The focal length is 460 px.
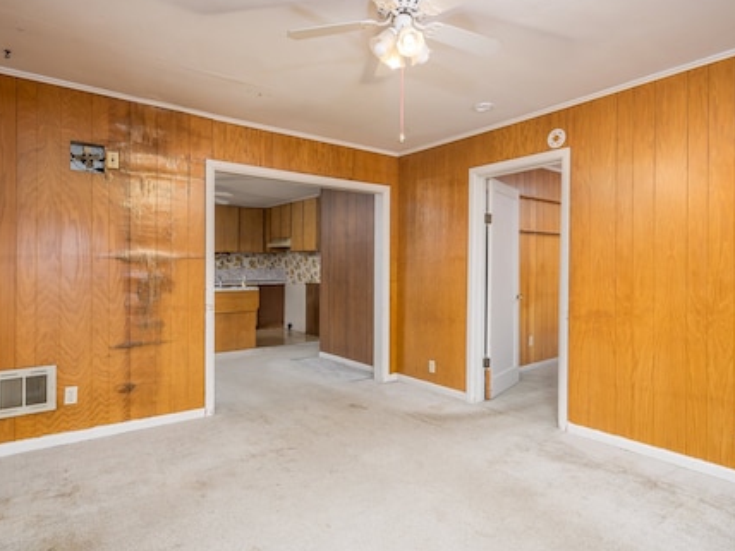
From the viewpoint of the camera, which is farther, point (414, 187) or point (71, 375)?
point (414, 187)

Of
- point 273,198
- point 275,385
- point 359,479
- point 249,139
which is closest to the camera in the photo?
point 359,479

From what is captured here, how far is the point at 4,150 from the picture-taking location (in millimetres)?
3062

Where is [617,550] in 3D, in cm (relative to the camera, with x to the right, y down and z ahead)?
(112, 123, 205)

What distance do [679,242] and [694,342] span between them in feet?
2.10

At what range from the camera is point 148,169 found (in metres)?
3.60

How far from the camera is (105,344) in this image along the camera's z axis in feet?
11.2

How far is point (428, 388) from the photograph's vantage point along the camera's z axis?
472 centimetres

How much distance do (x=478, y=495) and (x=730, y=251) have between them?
2075 millimetres

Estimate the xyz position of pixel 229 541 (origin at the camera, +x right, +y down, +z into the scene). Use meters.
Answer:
(-0.64, 1.22, 2.12)

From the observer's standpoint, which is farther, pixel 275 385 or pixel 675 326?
pixel 275 385

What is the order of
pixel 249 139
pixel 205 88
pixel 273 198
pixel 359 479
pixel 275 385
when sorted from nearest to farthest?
pixel 359 479
pixel 205 88
pixel 249 139
pixel 275 385
pixel 273 198

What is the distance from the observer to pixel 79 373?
131 inches

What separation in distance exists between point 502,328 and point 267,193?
4234 mm

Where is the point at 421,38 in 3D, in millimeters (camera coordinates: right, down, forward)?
(231, -1007, 1928)

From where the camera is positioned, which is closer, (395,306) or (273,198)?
(395,306)

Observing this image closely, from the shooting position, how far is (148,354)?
142 inches

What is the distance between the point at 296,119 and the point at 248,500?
9.70 ft

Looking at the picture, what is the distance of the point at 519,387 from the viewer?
15.8 ft

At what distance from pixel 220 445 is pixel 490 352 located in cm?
255

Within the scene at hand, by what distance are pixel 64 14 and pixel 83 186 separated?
1.30m

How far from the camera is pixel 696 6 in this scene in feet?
7.21

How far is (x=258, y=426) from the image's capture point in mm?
3630
